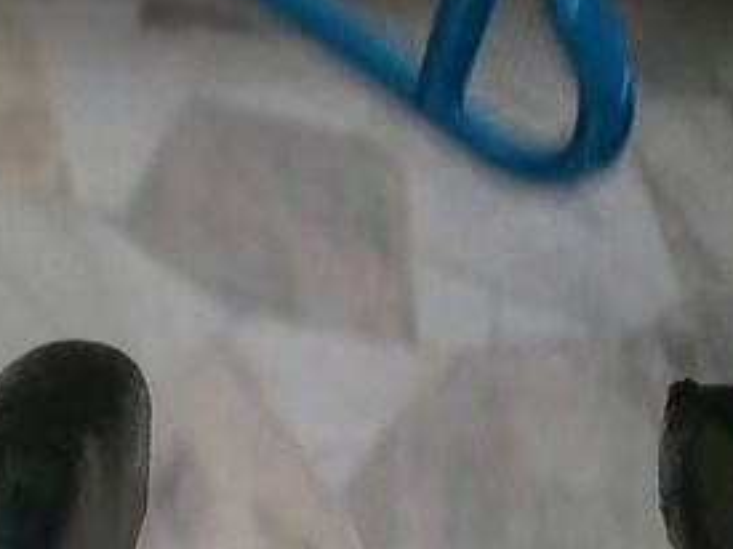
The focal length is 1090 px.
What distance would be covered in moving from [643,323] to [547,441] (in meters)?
0.169

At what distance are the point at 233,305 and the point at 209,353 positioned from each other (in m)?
0.056

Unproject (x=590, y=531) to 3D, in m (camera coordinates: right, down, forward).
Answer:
(0.181, 0.208, 0.880)

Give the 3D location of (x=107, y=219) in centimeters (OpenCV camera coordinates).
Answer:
(-23.8, -5.1, 99.1)

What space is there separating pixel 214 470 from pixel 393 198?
0.343 m

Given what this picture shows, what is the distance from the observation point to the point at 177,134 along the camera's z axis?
1.071 meters

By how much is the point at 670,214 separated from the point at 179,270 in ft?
1.639

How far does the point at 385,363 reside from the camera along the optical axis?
0.944 metres

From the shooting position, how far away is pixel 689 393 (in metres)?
0.101

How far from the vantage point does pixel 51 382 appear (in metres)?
0.084

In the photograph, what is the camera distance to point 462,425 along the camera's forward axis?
3.018 feet

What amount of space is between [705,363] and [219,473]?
0.455 metres

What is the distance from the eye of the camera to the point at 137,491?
3.84 inches

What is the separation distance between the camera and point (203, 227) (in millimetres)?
1003

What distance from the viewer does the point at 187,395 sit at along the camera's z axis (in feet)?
2.925

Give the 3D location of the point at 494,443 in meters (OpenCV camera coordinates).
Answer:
(0.107, 0.142, 0.914)

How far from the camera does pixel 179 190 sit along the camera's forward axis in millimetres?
1026
